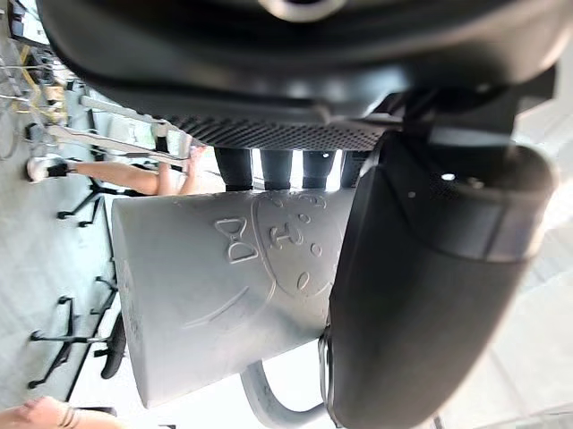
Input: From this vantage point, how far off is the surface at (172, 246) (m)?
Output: 0.083
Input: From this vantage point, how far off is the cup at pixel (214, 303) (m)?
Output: 0.082
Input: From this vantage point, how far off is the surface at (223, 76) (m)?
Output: 0.047
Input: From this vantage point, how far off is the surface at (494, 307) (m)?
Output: 0.053
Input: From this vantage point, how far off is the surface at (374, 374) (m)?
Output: 0.065
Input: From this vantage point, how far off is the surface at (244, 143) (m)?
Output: 0.084
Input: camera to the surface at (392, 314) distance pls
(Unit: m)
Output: 0.057
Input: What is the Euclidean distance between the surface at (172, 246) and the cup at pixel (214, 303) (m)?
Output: 0.022
